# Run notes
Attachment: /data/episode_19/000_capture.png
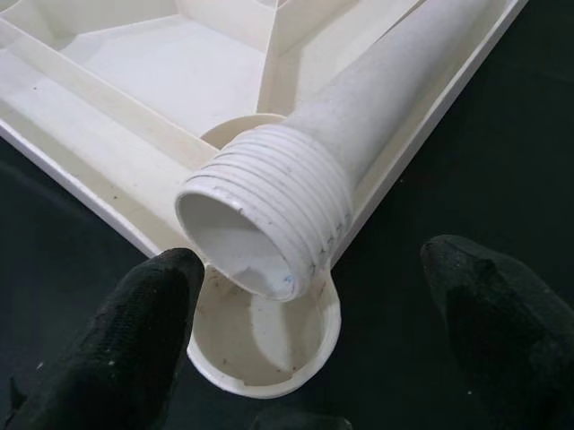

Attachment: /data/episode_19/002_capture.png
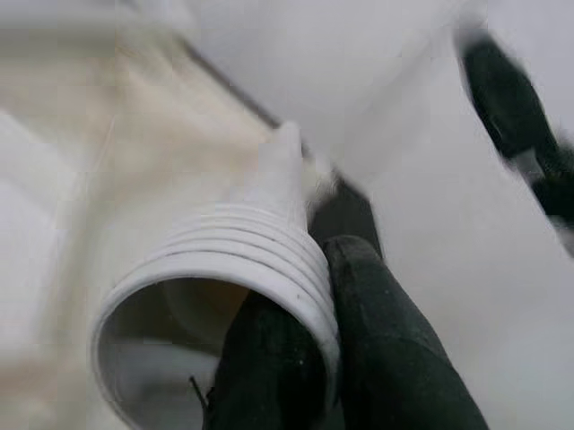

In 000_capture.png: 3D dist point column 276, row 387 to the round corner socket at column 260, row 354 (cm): 4.0
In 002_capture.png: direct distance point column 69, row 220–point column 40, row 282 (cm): 4.0
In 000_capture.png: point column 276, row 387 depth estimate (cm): 11.1
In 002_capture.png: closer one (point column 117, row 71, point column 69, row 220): point column 69, row 220
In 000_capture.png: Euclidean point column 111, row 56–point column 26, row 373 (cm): 20.9
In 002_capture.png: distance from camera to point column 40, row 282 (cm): 15.8
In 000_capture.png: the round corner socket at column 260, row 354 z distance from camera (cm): 14.9
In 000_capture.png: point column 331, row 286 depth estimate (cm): 12.6
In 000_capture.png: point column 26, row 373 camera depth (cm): 16.1
